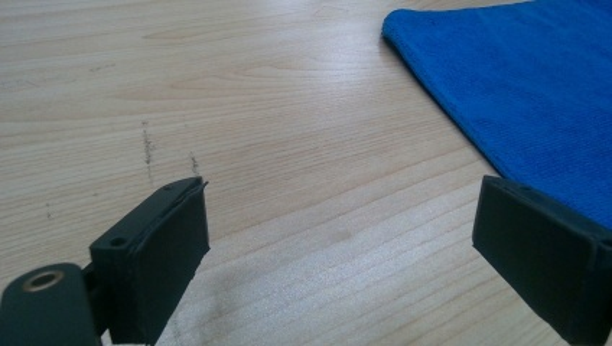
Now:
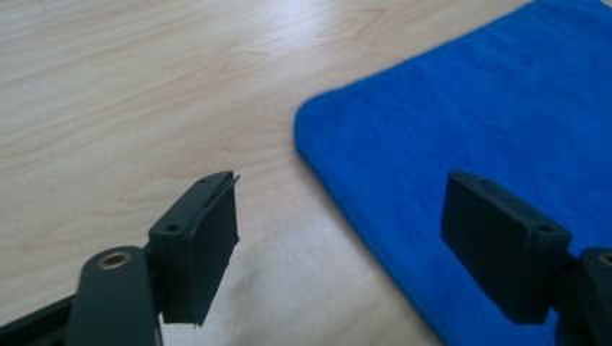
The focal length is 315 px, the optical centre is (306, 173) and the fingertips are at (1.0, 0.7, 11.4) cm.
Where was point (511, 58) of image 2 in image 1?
[550, 22]
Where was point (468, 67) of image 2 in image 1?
[514, 21]
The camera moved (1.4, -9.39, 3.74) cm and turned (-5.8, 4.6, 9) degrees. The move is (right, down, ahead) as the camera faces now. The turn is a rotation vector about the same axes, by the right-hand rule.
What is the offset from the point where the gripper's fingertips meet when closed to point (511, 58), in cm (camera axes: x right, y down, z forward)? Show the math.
Match in image 1: (550, 22)
Lens distortion: small
Corrected for the turn = (550, 22) rotated by (5.8, -4.6, -9) degrees = (496, -45)
Parallax in y = -45 - 58 = -103 px
Pixels from centre = -45 - 173 = -218 px
Depth = (focal length * move down - pixels from centre * move ahead) / parallax = (315 * (-9.39) - (-218) * 3.74) / (-103) = (-2957.85 - (-815.32)) / (-103) = -2142.53 / (-103) = 20.8 cm
Right of the camera ≈ 13.7 cm
Down from the camera ≈ -7.7 cm
Offset = (right, down, depth) - fingertips = (13.7, -7.7, 20.8) - (1.0, 0.7, 11.4) = (12.7, -8.4, 9.4) cm
Would the fingertips close on that exact spot? no
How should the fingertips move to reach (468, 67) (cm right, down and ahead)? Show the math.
Match in image 1: (514, 21)
Lens distortion: small
Corrected for the turn = (514, 21) rotated by (5.8, -4.6, -9) degrees = (462, -42)
Parallax in y = -42 - 67 = -109 px
Pixels from centre = -42 - 173 = -215 px
Depth = (focal length * move down - pixels from centre * move ahead) / parallax = (315 * (-9.39) - (-215) * 3.74) / (-109) = (-2957.85 - (-804.1)) / (-109) = -2153.75 / (-109) = 19.8 cm
Right of the camera ≈ 10.3 cm
Down from the camera ≈ -6.8 cm
Offset = (right, down, depth) - fingertips = (10.3, -6.8, 19.8) - (1.0, 0.7, 11.4) = (9.3, -7.5, 8.4) cm
Would the fingertips close on that exact spot? no
